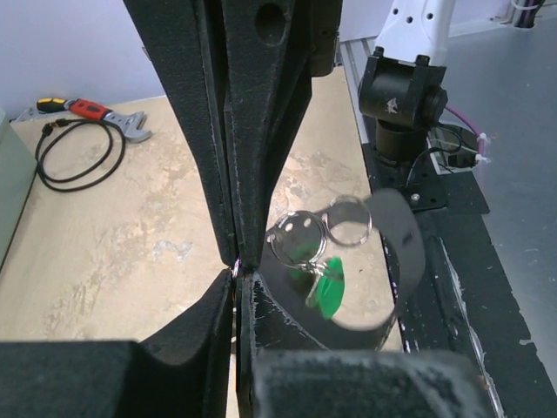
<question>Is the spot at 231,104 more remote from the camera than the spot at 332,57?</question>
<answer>no</answer>
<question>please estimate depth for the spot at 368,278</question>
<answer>41.9 centimetres</answer>
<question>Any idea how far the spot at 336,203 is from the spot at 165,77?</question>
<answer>40.0 centimetres</answer>
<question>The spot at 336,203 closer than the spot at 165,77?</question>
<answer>no</answer>
